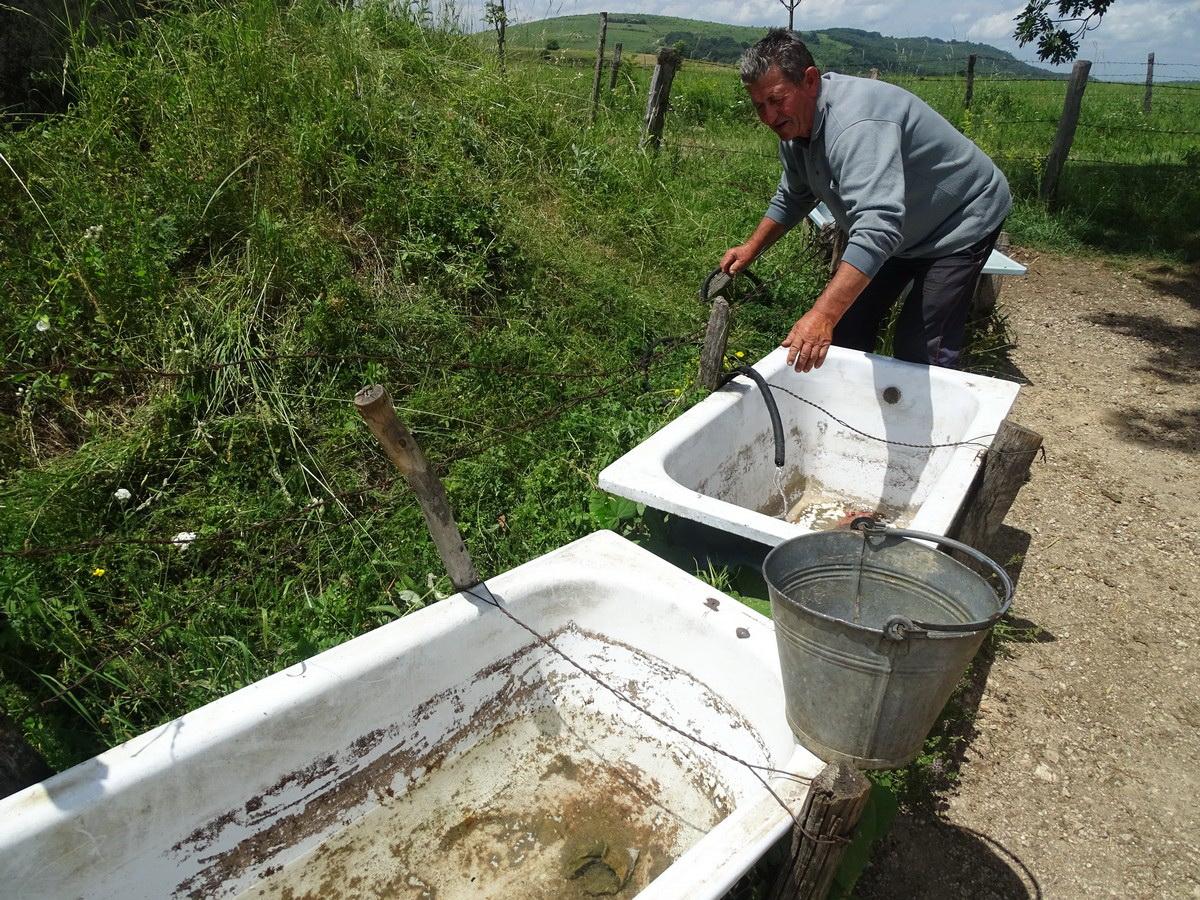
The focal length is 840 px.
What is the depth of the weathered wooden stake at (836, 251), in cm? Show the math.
Edges: (839, 228), (831, 277)
Actual span ≈ 27.6 cm
Span in pixels = sqrt((839 - 831)^2 + (277 - 228)^2) = 50 px
Distance = focal length * actual span / span in pixels = 840 * 27.6 / 50 = 463.7 cm
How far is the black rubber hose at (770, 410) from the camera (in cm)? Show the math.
Edges: (721, 376), (785, 464)
Actual span ≈ 39.9 cm
Span in pixels = sqrt((785 - 721)^2 + (464 - 376)^2) = 109 px
Distance = focal length * actual span / span in pixels = 840 * 39.9 / 109 = 307.5 cm
